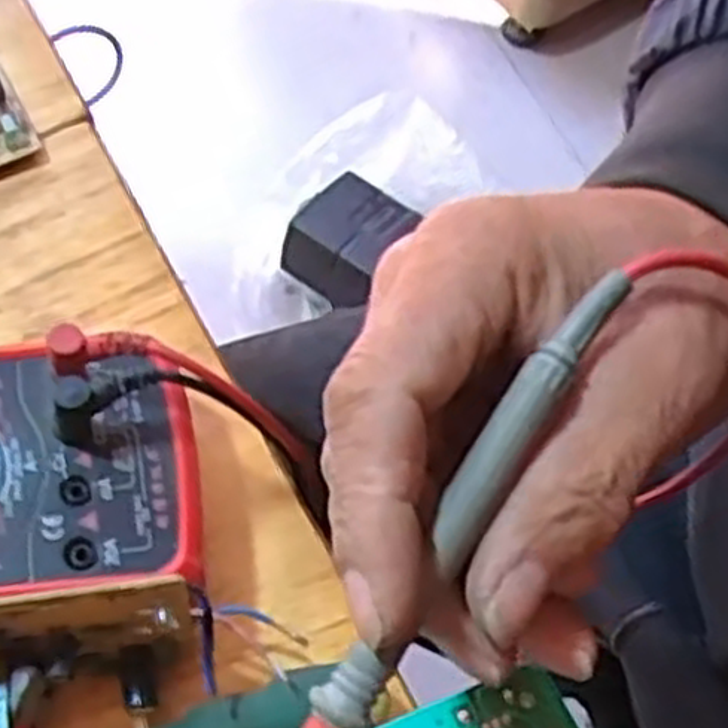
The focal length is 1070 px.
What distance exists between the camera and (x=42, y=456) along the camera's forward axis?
11.58 inches

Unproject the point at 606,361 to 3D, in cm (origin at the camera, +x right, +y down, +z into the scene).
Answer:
(4.9, 0.0, 23.5)

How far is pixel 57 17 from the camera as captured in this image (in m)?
1.228

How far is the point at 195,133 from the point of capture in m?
1.347

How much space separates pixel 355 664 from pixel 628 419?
0.248 ft

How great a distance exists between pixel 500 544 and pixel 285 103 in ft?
3.952

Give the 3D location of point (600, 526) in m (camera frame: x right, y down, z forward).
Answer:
(0.047, 0.033, 0.227)

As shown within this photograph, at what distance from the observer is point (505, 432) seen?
22.7 cm

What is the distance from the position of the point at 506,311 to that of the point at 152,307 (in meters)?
0.168

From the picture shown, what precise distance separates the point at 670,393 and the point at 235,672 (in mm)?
152

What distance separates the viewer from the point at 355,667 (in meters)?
0.221

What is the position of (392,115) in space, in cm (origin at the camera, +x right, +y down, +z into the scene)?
(2.2, -23.1, 103.0)

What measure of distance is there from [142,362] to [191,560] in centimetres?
5.6

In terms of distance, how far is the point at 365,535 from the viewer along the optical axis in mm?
212

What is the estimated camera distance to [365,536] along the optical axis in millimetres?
211

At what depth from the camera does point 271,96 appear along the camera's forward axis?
1353 mm

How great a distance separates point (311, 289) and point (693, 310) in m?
0.763

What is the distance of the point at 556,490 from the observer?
22.5 cm
